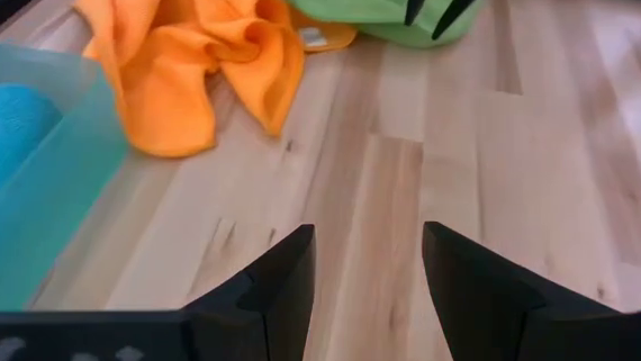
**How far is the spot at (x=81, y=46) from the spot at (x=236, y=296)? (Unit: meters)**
Somewhere around 0.365 m.

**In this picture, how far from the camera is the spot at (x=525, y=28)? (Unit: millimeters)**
The camera is 381 mm from the spot at (x=525, y=28).

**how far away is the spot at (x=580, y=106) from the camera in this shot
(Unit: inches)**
12.5 in, roughly.

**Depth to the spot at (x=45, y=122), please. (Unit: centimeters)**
24.2 cm.

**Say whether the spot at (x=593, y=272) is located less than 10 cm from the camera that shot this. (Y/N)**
N

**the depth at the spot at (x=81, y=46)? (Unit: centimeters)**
About 33.3 cm.

